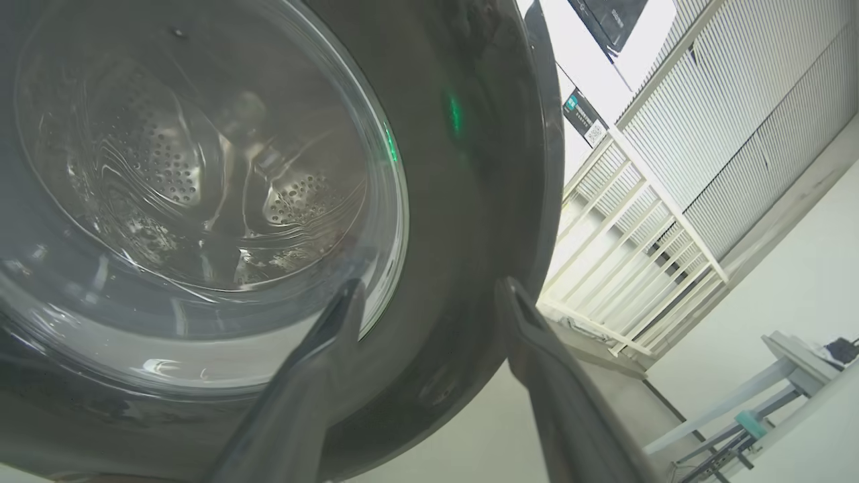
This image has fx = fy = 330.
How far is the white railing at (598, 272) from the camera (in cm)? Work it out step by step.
True span ≈ 87.0 cm
Edges: (555, 315), (673, 200)
Span in pixels = √((673 - 555)² + (315 - 200)²) = 165 px
Depth = focal length · true span / span in pixels = 330 · 87.0 / 165 = 174.0 cm
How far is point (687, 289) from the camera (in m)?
2.03
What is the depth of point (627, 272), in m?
1.85
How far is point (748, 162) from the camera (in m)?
1.80
